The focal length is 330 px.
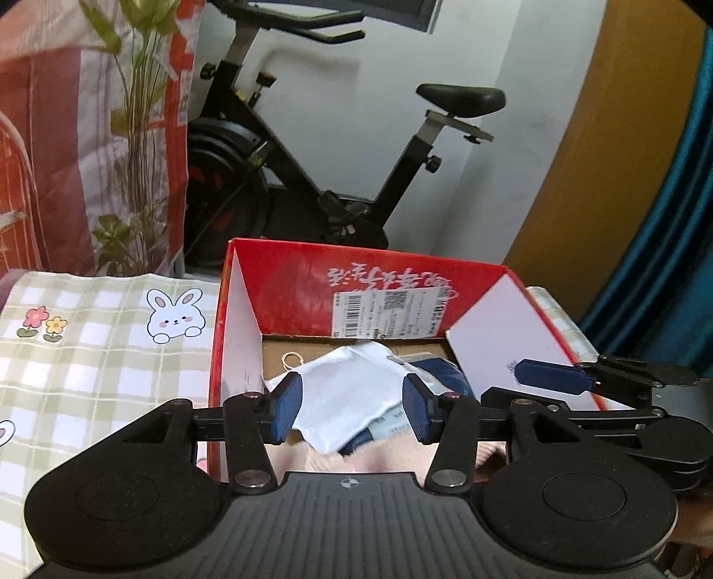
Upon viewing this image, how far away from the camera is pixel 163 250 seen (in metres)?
0.791

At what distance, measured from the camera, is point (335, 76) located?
95.9cm

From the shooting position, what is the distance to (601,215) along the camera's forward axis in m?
0.594

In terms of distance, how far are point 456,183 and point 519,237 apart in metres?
0.567

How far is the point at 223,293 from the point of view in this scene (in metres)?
0.225

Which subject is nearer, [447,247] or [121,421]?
[121,421]

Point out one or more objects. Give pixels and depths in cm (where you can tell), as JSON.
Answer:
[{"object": "rubber band", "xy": [292, 359]}, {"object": "white soft plastic pouch", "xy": [353, 397], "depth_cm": 28.7}, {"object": "red cardboard box", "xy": [285, 284], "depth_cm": 31.4}, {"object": "exercise bike", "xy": [288, 168], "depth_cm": 91.2}]

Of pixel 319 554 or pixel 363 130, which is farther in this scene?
pixel 363 130

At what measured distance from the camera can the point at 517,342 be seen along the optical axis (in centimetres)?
32.3

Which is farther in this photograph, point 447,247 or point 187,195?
point 447,247

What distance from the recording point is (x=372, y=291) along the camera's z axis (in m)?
0.340

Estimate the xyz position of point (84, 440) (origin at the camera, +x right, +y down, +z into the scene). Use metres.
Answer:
(-0.244, 0.127, 0.210)

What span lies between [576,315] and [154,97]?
3.900 feet

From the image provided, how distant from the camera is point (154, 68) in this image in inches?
18.51

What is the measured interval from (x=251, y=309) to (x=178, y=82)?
669 mm

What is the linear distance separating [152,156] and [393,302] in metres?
0.648

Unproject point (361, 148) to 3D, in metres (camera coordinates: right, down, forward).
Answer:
(0.034, -0.556, 1.122)

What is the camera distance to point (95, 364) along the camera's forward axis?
0.271 metres
